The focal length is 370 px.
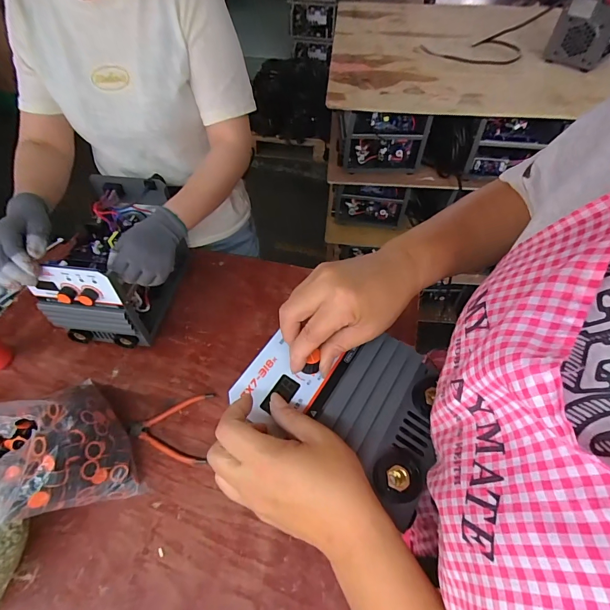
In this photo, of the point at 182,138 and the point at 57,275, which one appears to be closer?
the point at 57,275

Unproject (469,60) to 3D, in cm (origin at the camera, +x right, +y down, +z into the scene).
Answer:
(52.1, -77.5, 115.6)

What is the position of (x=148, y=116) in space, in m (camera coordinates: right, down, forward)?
(-0.252, -0.305, 0.590)

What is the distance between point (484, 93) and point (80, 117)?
995mm

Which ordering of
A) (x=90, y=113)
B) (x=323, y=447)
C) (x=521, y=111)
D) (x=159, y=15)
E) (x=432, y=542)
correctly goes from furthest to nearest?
(x=521, y=111) → (x=90, y=113) → (x=159, y=15) → (x=432, y=542) → (x=323, y=447)

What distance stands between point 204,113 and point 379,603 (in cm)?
67.9

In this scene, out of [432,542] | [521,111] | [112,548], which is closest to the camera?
[432,542]

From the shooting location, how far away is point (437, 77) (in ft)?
3.458

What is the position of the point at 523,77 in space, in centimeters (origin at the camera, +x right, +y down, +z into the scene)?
(64.8, -67.6, 108.5)

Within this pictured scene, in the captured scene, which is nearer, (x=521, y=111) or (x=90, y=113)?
(x=90, y=113)

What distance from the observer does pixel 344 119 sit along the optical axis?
99.7 cm

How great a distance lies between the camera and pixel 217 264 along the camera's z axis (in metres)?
0.791

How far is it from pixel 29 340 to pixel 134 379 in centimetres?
22.6

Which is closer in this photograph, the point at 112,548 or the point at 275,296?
the point at 112,548

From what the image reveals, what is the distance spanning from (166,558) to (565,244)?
1.827 feet

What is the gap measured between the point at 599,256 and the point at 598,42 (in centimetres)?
131.7

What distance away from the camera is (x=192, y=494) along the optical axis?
1.689ft

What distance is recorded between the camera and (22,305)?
27.95 inches

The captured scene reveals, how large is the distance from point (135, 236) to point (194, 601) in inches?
19.32

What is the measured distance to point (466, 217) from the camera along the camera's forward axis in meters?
0.374

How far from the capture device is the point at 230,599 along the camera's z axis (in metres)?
0.446

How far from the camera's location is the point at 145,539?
48.6 cm

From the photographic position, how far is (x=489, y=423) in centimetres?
22.1
